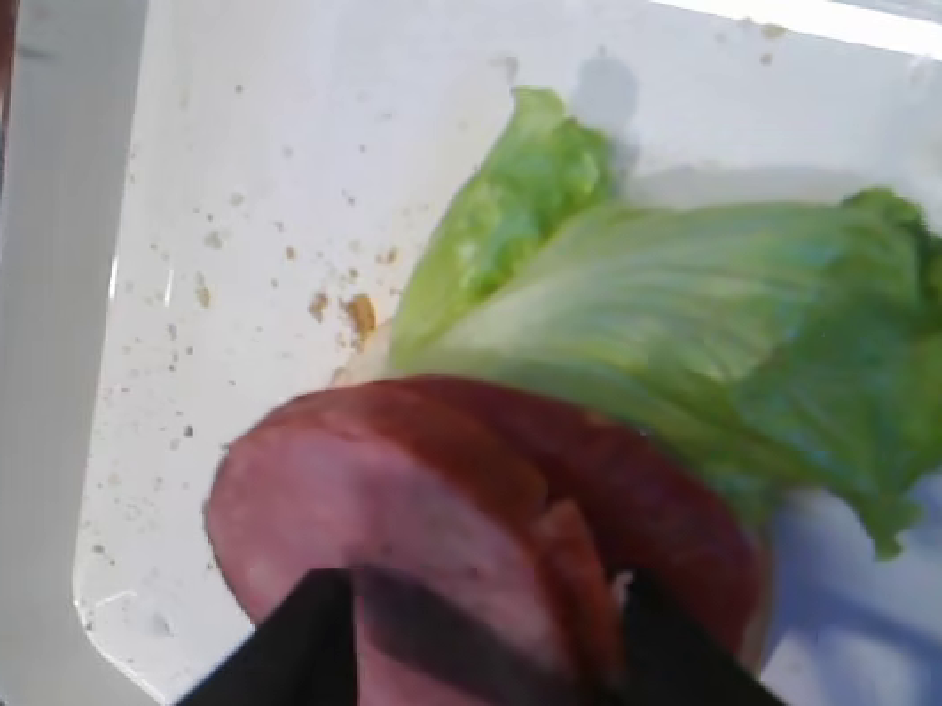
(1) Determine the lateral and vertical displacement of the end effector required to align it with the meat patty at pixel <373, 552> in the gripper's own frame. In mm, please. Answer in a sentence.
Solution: 14 mm to the left and 16 mm up should do it.
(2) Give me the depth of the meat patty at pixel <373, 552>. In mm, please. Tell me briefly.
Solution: Roughly 110 mm.
